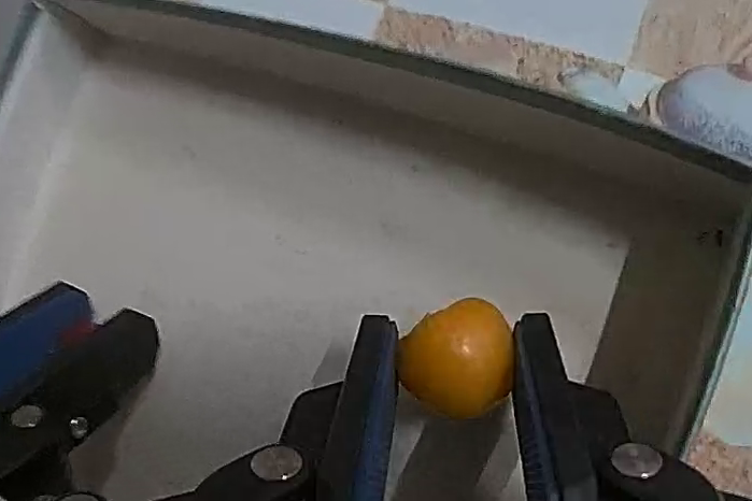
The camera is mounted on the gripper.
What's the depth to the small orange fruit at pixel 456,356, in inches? That's 4.2 inches.
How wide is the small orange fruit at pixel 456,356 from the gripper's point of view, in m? Somewhere near 0.020 metres.
